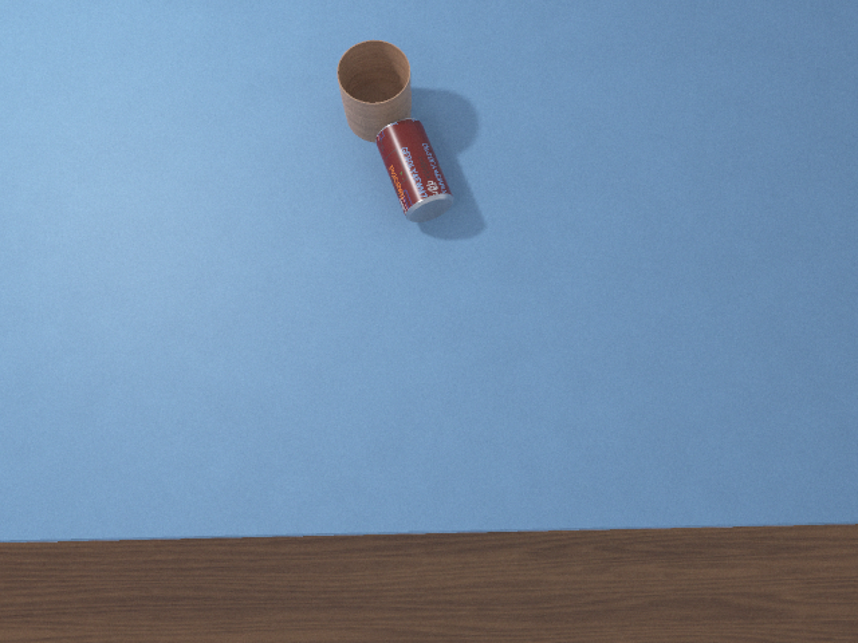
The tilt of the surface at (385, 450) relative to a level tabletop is 0°.
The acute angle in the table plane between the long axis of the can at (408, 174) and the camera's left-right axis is 69°.
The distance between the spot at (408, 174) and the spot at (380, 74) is 18 cm.
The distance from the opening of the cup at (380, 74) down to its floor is 9 cm.
